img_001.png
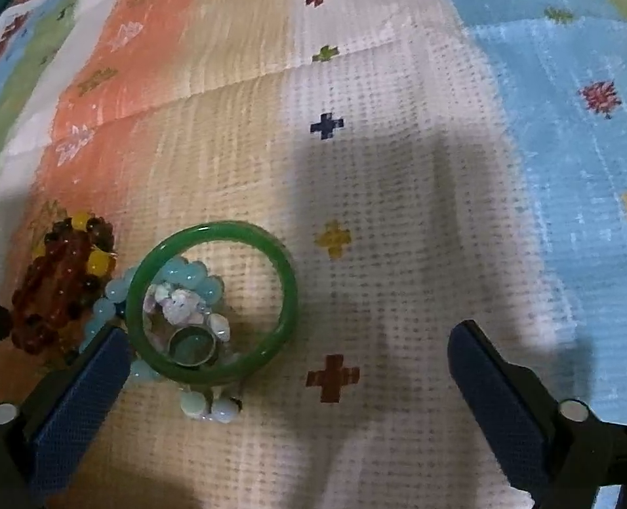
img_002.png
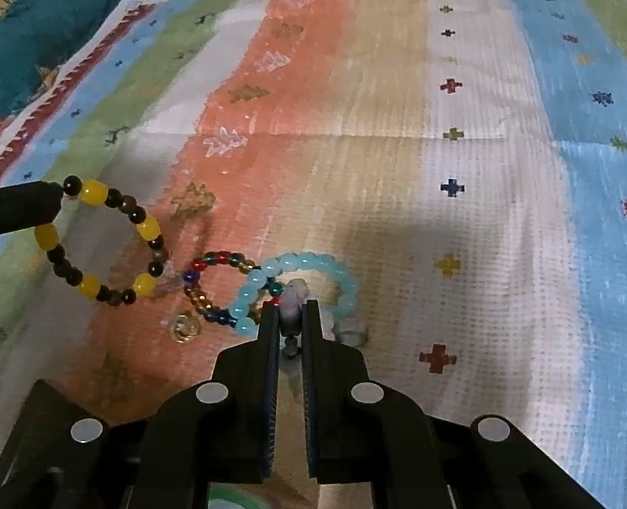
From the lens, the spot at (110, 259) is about 11.4 inches away.
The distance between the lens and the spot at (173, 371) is 9.1 inches.
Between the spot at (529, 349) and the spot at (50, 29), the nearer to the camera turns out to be the spot at (529, 349).
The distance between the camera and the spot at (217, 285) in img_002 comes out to 10.2 inches.
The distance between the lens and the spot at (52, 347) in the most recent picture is 9.9 inches.
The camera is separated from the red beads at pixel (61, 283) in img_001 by 7.5 inches.
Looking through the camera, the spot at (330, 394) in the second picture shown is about 3.3 inches away.
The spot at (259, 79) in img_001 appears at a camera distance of 8.5 inches.
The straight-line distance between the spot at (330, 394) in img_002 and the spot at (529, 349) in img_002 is 6.1 inches.
